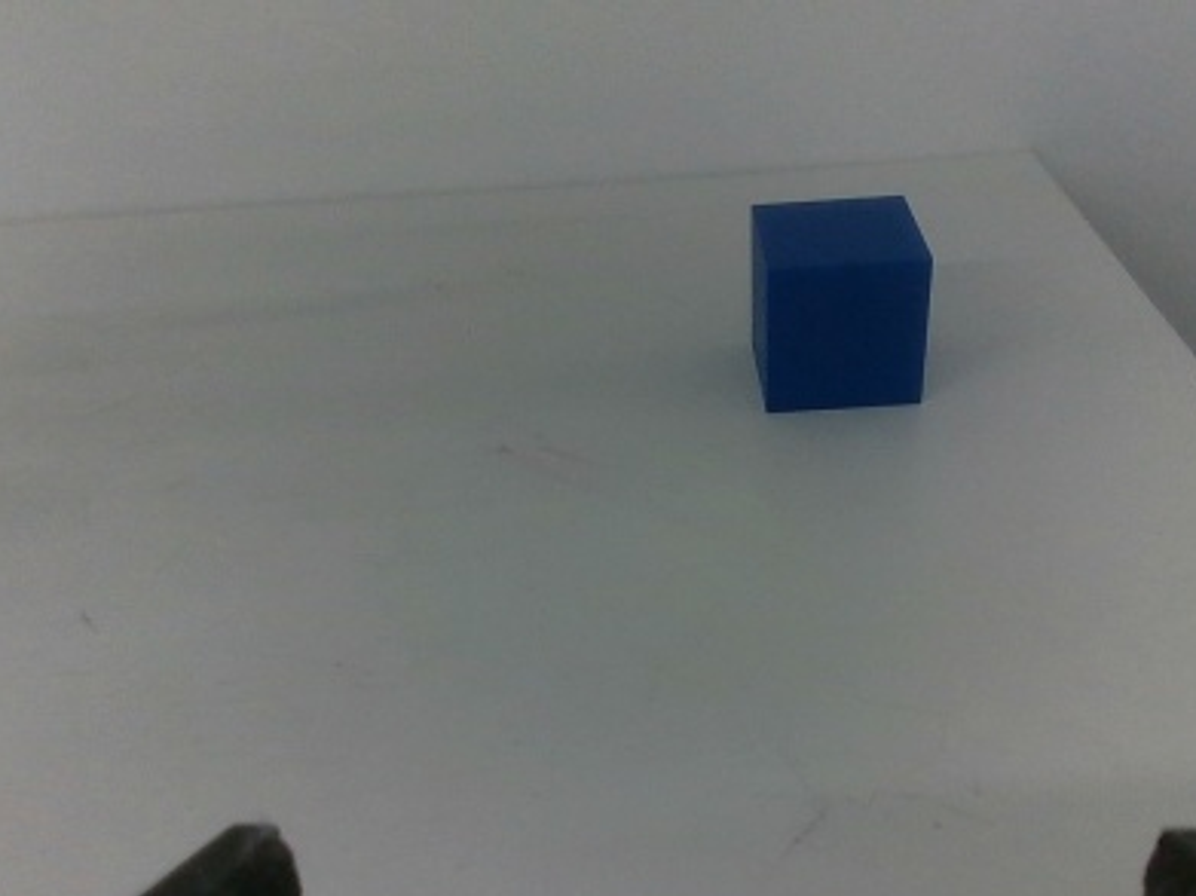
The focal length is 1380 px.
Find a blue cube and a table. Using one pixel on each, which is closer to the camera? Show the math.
Blue cube: pixel (842, 301), depth ≈ 42.6 cm
Table: pixel (435, 613), depth ≈ 37.4 cm
Comparison: 37.4 < 42.6
Answer: table
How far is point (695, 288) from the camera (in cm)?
53.1
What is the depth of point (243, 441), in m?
0.455
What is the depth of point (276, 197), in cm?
62.8
